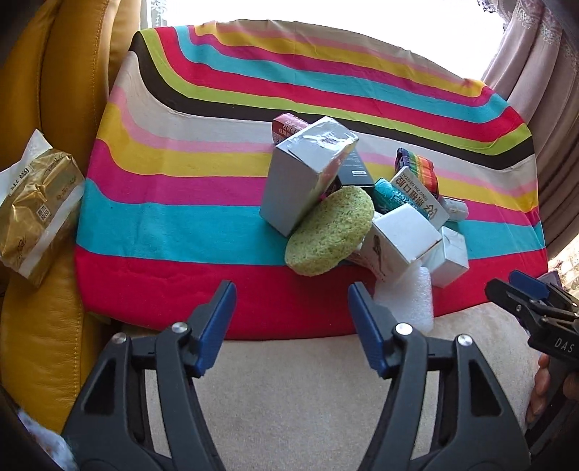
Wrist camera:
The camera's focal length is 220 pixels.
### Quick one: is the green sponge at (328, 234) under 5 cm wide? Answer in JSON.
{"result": false}

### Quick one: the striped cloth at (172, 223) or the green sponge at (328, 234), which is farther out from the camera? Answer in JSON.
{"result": "striped cloth"}

